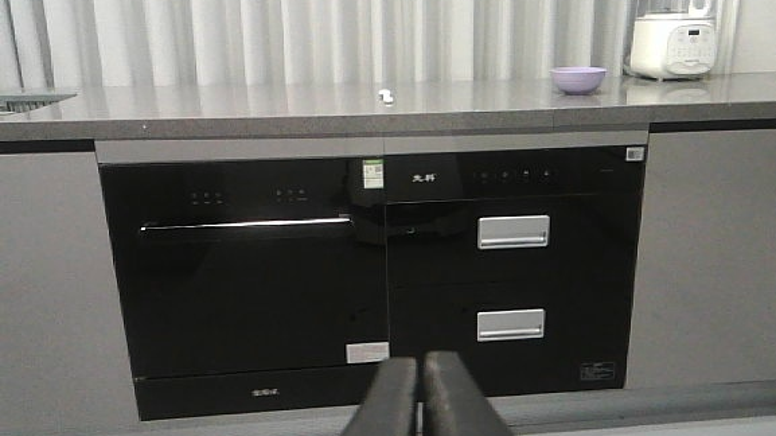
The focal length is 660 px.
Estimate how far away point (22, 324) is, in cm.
143.6
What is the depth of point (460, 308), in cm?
155.3
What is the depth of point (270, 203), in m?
1.42
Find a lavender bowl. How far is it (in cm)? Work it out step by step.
Location: (572, 78)
Edges: (553, 80), (601, 80)
Size in pixels = 601 - 553 = 48 px
True size ≈ 11.1 cm
Distance from the camera = focal length * true size / size in pixels = 660 * 11.1 / 48 = 152.6 cm
